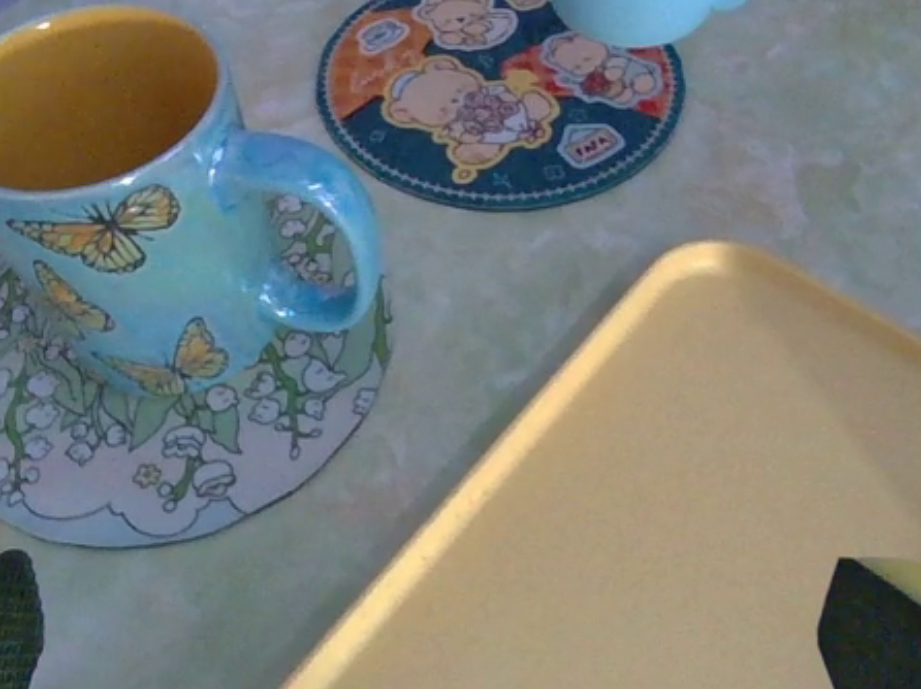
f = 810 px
> Which side of the butterfly mug at 98,149 would you tap to send it toward the middle of the picture, right or left?
left
> Does dragging the butterfly mug at 98,149 rightward take it away from the middle of the image?
no
